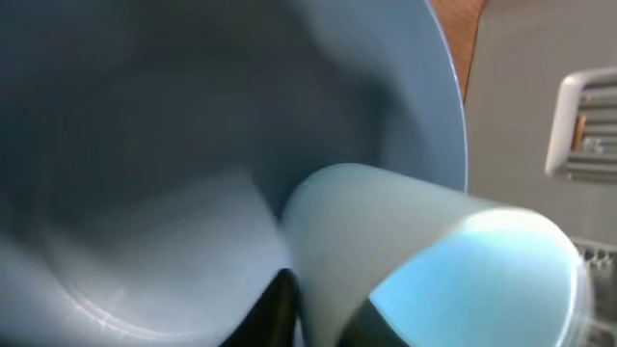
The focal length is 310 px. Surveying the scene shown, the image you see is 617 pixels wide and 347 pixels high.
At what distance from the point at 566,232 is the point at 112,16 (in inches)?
9.20

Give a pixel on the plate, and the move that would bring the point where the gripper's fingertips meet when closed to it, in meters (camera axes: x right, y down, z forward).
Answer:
[146,145], offset (-0.056, -0.044, 0.012)

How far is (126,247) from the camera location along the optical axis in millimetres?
109

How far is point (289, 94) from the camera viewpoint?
13.2cm

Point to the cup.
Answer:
[386, 222]

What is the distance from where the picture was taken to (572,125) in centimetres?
18.3

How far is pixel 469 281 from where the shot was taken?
0.109 metres

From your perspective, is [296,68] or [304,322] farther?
[296,68]

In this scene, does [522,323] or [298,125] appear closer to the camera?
[522,323]

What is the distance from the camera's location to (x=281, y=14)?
4.52 inches

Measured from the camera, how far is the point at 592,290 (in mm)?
167

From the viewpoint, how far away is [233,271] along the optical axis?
0.133 m

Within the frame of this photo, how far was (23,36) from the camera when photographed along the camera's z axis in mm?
82

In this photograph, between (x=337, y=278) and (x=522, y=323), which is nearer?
(x=337, y=278)

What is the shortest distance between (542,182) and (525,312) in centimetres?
12.2

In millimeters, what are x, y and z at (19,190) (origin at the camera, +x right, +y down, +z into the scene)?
(-85, 5, 90)

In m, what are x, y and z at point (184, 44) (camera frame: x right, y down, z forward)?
(-0.043, -0.044, 0.106)
